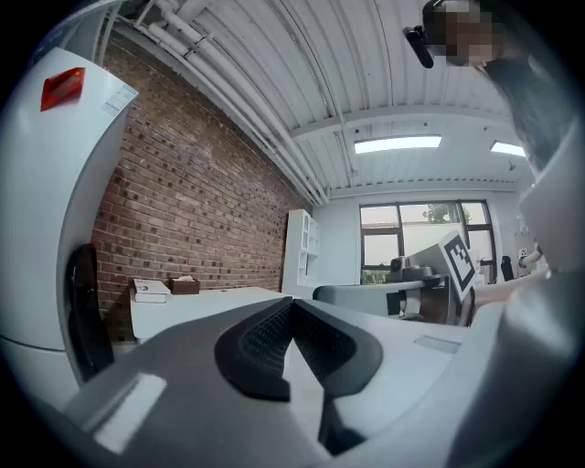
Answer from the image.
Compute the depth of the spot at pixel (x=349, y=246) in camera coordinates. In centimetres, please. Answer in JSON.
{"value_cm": 301.8}
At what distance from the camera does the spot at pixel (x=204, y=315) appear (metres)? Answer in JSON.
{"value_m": 0.580}
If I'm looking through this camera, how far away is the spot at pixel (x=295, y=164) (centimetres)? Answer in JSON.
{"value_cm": 209.4}
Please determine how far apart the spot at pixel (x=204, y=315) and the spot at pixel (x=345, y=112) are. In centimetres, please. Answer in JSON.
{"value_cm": 257.3}
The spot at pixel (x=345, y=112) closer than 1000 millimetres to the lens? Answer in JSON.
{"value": false}
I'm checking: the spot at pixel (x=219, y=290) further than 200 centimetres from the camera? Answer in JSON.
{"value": false}
